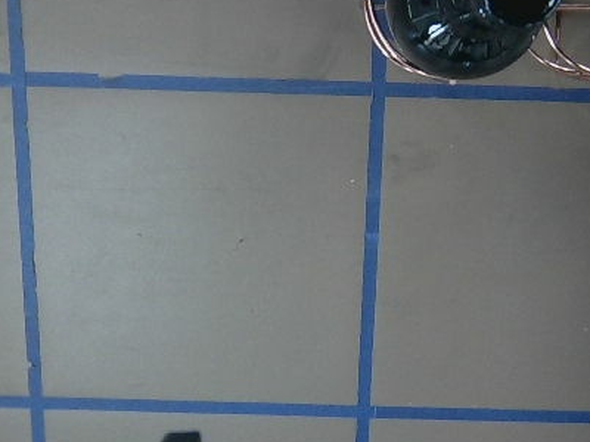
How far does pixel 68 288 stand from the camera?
20.20 inches

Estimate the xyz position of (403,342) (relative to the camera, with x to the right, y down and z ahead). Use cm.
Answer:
(8.0, 8.9, 50.1)

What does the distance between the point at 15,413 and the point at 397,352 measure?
0.953 feet

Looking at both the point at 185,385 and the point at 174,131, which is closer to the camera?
the point at 174,131

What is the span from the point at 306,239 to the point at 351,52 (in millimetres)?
135

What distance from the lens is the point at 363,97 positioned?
1.508 ft

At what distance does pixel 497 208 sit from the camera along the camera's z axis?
470mm

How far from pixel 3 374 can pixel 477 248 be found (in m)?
0.362

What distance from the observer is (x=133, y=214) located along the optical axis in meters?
0.495

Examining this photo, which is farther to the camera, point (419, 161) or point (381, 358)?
point (381, 358)

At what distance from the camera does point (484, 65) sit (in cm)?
29.1

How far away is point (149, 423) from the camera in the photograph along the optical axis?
53.4cm

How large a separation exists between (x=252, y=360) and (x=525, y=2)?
1.220 feet

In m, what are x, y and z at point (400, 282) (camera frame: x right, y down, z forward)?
(0.076, 0.044, 0.489)

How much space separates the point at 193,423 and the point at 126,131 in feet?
0.734

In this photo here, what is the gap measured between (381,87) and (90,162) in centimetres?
20.8

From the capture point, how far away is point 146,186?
1.605 ft

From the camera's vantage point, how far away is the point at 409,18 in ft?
0.940

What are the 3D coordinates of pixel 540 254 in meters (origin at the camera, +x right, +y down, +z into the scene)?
(0.175, 0.024, 0.475)

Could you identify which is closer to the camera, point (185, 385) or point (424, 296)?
point (424, 296)

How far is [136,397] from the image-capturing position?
1.739 feet
